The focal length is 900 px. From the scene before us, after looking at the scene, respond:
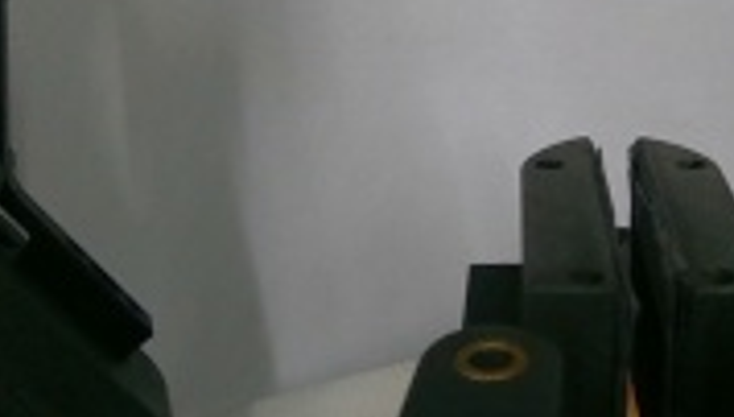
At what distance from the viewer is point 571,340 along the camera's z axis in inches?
2.79

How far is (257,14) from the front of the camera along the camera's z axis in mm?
163

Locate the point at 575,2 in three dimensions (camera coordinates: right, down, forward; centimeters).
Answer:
(3.6, -3.6, 15.2)

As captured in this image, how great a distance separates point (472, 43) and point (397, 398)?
61 mm

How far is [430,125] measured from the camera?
148mm

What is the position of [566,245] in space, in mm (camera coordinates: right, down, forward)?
(17, 3, 76)

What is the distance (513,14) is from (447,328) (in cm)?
5.6

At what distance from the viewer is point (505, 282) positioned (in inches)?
3.19

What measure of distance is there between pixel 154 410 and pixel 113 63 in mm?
73

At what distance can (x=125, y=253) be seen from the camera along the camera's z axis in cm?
15.1

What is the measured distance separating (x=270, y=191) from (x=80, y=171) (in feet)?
0.106

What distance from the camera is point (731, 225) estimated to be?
0.075 metres

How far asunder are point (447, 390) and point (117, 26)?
0.123m

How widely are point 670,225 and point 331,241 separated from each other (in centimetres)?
7.5

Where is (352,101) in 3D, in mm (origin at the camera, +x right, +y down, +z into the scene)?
(-2, -18, 153)

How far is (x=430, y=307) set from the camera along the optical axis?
0.137m

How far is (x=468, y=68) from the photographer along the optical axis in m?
0.151

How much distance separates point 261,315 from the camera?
0.142 m
